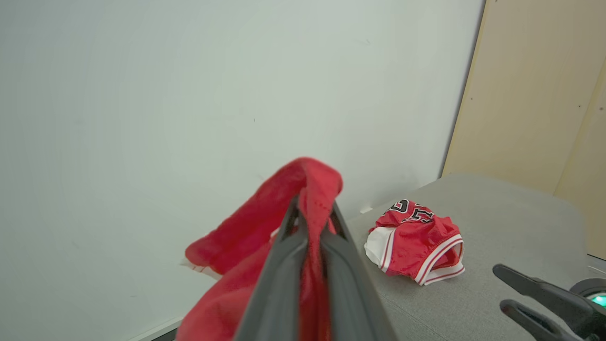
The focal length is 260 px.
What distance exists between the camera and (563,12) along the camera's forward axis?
1.056 metres

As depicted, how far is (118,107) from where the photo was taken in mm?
489

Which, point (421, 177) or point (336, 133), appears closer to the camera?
point (336, 133)

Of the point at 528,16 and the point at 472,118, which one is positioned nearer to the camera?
the point at 528,16

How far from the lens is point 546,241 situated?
61.6 centimetres

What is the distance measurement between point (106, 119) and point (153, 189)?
0.550ft

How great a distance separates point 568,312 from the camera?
17.7 cm

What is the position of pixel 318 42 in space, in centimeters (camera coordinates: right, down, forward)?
(4.4, -37.1, 75.4)

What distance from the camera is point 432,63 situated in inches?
48.29

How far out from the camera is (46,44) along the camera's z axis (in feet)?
1.308

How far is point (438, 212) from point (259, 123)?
580 mm

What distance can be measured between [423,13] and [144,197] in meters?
1.212

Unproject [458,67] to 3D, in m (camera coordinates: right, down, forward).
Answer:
(0.883, -0.583, 1.442)

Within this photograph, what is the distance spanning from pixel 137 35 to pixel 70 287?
1.721 ft

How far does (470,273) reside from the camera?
1.671ft

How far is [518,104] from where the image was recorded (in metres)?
1.255

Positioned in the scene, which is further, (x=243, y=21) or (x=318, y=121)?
(x=318, y=121)

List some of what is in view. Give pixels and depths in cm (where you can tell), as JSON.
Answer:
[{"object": "jersey", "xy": [417, 241], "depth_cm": 49.9}, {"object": "seat", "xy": [501, 227], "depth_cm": 67.2}, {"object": "red cloth", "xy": [264, 217]}]
